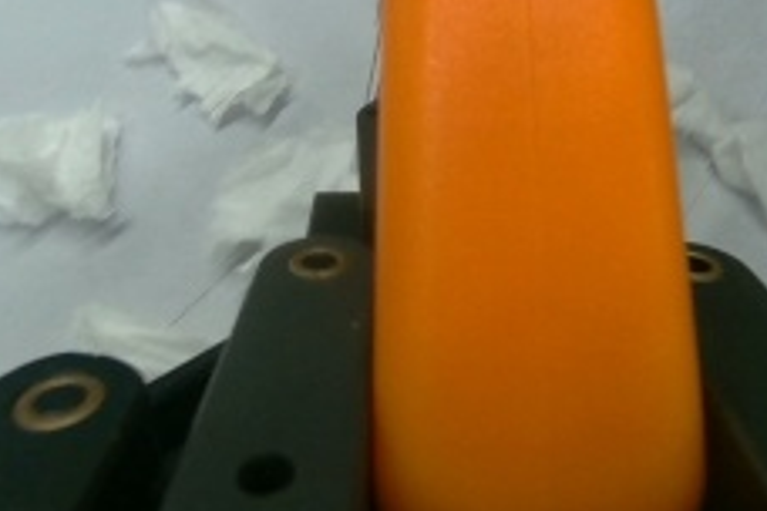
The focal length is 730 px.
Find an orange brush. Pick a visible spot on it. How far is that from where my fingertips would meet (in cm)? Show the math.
Where the fingertips would meet: at (446, 193), depth ≈ 10.8 cm
Orange brush: at (533, 210), depth ≈ 6.7 cm
Ahead = object depth - fingertip depth = 6.7 - 10.8 = -4.1 cm
Right of the fingertips ≈ 0.6 cm
Down from the fingertips ≈ 0.3 cm
Straight-line distance = sqrt(ahead^2 + right^2 + down^2) = sqrt((-4.1)^2 + 0.6^2 + 0.3^2) = 4.2 cm
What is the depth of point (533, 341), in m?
0.064
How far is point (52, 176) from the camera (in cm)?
21.8
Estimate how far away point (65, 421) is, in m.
0.063
